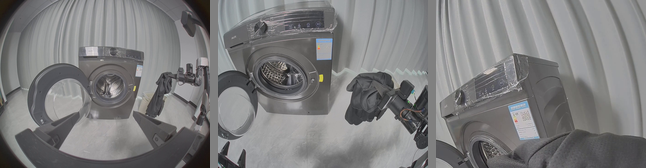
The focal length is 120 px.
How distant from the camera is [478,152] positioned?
1.685ft

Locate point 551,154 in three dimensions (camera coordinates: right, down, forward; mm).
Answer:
(7, 47, 70)

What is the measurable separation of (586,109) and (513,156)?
0.787m

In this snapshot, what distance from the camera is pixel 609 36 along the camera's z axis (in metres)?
0.682

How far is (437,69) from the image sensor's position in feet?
4.532

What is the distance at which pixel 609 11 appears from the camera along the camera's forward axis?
633 millimetres

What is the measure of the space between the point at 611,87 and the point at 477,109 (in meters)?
0.799

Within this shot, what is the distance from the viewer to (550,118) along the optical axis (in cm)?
37.8

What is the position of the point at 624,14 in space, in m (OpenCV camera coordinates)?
(0.536, -0.480, 0.639)

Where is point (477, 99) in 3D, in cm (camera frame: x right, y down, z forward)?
(-21.3, 4.5, 37.0)

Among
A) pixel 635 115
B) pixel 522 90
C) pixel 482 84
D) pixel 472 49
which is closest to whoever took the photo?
pixel 522 90

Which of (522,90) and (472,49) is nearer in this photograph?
(522,90)

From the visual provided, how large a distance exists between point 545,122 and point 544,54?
0.592m

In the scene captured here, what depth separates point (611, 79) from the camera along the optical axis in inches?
29.01

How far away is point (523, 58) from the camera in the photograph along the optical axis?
0.327m

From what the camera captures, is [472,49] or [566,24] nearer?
[566,24]

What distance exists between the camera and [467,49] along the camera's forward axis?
3.650 ft

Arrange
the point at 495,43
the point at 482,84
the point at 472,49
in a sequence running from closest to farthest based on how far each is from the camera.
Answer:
the point at 482,84 < the point at 495,43 < the point at 472,49

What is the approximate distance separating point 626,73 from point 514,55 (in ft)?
2.223

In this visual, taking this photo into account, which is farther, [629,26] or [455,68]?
[455,68]

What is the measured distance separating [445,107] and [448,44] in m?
1.150

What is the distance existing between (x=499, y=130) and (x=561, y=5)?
33.48 inches

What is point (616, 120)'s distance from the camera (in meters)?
0.748
